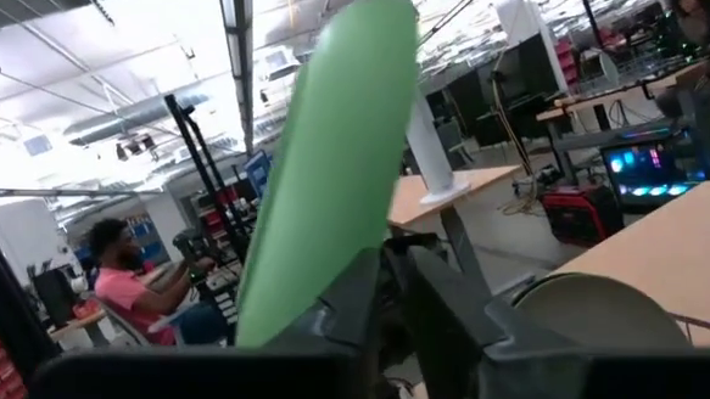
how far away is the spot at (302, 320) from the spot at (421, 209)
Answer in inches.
79.4 in

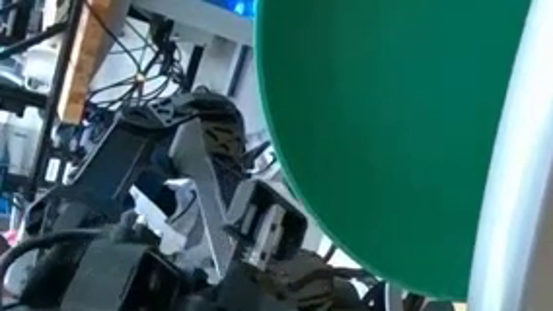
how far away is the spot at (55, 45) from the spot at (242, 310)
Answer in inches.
68.5 in

